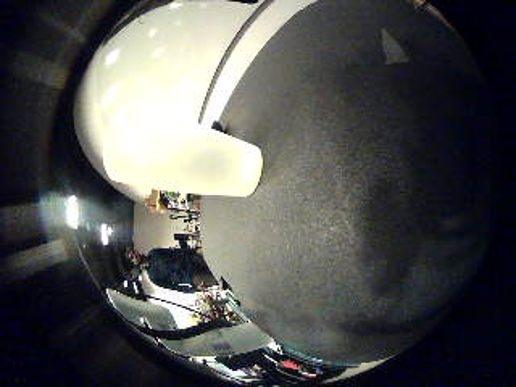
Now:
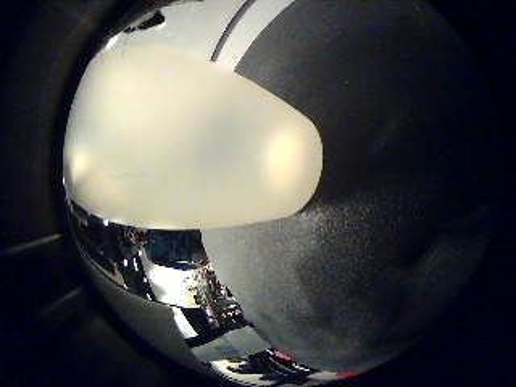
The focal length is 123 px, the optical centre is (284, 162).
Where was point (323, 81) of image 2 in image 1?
[264, 125]
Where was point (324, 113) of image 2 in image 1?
[262, 142]
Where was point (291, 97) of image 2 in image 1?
[253, 134]
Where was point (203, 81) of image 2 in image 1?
[212, 141]
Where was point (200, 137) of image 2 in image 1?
[213, 154]
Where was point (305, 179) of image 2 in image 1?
[250, 171]
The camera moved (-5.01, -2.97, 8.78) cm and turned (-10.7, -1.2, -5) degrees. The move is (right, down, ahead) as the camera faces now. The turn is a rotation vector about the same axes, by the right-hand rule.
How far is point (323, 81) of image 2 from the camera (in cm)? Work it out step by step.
Match in image 1: (264, 125)
Lens distortion: too large to triangulate
Estimated depth ~ 8.2 cm
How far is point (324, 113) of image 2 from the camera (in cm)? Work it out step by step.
Match in image 1: (262, 142)
Lens distortion: small
Without the rotation = (262, 142) rotated by (10.7, 1.2, 5) degrees = (267, 116)
Disparity in x = 267 - 324 = -57 px
Pixels from centre = 267 - 284 = -17 px
Depth = (focal length * move right - pixels from centre * move ahead) / disparity = (123 * (-5.01) - (-17) * 8.78) / (-57) = (-616.23 - (-149.26)) / (-57) = -466.97 / (-57) = 8.2 cm
